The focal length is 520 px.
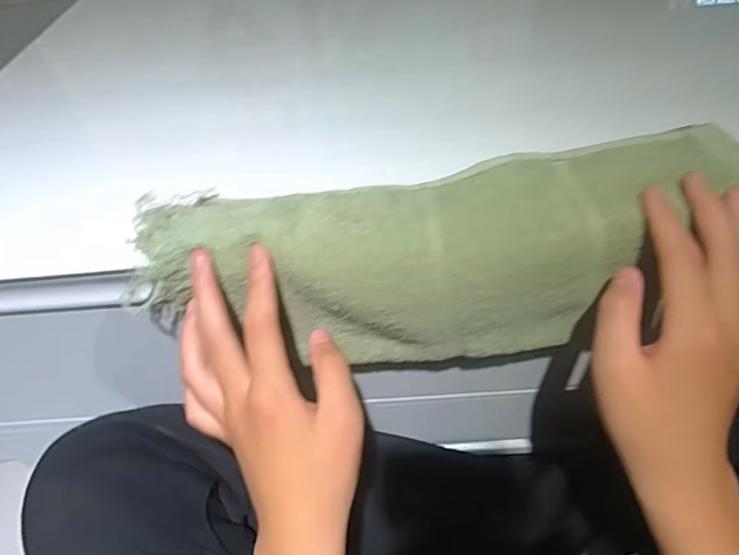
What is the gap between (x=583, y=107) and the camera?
50.24 inches

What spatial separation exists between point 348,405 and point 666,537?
0.185m

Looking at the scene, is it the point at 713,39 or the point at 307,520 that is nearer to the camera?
the point at 307,520

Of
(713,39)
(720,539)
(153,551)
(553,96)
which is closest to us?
(720,539)

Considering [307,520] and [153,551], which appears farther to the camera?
[153,551]

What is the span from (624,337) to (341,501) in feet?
0.593

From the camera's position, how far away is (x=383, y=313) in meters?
0.324

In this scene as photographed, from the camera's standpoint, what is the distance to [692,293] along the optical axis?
264 millimetres

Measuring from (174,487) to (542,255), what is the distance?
0.964 feet

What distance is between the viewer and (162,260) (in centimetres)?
31.2

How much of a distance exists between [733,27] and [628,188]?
5.140ft

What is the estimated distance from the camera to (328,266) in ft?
1.009

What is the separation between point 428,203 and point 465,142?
107.0 cm

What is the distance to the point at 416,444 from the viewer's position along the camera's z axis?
1.592ft

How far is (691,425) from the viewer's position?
0.260m

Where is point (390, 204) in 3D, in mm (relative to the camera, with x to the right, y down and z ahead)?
(13, -44, 315)

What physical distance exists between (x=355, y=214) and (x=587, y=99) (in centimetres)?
117.2

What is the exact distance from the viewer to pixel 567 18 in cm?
116.2

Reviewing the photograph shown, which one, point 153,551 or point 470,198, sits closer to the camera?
point 470,198

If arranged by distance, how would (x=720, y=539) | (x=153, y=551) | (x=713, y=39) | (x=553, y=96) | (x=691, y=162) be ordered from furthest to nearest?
(x=713, y=39)
(x=553, y=96)
(x=153, y=551)
(x=691, y=162)
(x=720, y=539)

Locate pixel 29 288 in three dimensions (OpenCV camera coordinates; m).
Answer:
(-0.311, 0.010, 0.486)

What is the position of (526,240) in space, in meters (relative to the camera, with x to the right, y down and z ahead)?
(0.090, -0.021, 0.295)

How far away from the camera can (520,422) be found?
46.2 centimetres
